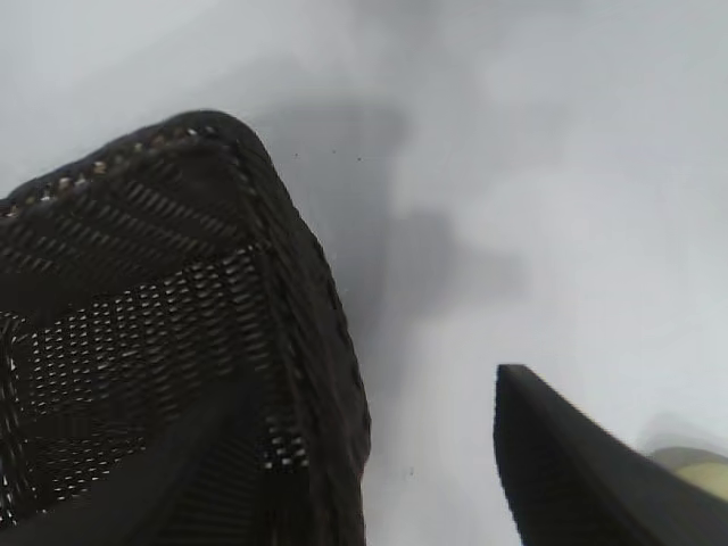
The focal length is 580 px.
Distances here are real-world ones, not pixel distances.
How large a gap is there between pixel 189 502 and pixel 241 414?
0.095ft

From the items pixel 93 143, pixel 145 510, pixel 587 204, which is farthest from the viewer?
pixel 93 143

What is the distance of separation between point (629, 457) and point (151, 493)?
0.215 feet

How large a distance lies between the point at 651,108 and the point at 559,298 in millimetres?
114

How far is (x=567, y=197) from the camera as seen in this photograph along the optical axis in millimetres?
323

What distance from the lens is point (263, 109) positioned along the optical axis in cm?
40.7

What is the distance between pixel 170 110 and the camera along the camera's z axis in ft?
1.435

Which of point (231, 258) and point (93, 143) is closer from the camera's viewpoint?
point (231, 258)

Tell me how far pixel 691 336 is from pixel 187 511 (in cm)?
27.4

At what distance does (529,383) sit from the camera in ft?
0.356

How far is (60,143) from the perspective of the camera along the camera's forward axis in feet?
1.550

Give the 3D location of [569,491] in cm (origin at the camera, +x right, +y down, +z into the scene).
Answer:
(2.8, 3.3, 8.2)

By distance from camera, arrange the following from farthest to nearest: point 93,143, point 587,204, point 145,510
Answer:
1. point 93,143
2. point 587,204
3. point 145,510

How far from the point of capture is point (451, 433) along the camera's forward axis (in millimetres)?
321

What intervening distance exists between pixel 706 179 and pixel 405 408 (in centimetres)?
20.0

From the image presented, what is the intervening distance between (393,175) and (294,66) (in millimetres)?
114

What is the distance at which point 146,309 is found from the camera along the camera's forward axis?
1.157 feet

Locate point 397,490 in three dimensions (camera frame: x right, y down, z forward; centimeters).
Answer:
(1.6, 12.9, 32.6)

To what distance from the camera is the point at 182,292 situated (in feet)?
1.135

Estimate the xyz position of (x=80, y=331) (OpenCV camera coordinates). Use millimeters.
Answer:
(-178, 45, 363)

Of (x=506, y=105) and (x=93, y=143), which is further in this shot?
(x=93, y=143)

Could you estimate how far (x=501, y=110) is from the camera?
0.347 metres

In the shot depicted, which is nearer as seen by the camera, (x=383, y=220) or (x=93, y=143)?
(x=383, y=220)
